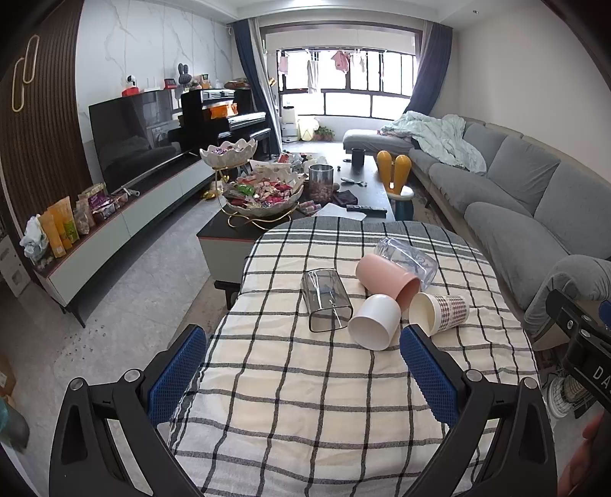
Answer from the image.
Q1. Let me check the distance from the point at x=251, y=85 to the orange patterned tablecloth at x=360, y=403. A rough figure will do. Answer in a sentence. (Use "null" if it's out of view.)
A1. null

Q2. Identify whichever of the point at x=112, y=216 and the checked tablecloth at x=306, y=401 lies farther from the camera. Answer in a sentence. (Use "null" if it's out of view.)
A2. That would be the point at x=112, y=216.

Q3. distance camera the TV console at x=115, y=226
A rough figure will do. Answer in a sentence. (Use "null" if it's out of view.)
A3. Its depth is about 43 inches.

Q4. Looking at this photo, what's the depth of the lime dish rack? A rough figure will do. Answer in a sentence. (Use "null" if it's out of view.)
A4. null

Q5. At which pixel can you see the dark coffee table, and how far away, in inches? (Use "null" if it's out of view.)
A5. x=375, y=196, 39 inches

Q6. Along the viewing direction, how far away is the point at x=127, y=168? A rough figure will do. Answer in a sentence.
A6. The depth is 53 inches.

